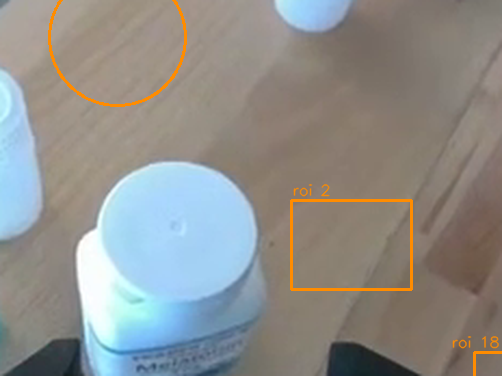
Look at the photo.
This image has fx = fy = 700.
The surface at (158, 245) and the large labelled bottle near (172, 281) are 10 millimeters apart.
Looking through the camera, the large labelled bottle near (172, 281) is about 163 millimeters away.
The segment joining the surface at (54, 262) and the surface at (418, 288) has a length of 259 millimeters.
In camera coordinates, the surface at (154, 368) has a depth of 194 millimeters.
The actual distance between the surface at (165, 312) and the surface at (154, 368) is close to 36 millimeters.
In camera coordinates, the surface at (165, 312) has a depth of 166 millimeters.
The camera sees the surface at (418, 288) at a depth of 440 millimeters.
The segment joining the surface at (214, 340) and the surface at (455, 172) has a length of 341 millimeters.
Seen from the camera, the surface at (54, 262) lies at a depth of 250 millimeters.
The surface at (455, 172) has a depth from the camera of 494 millimeters.
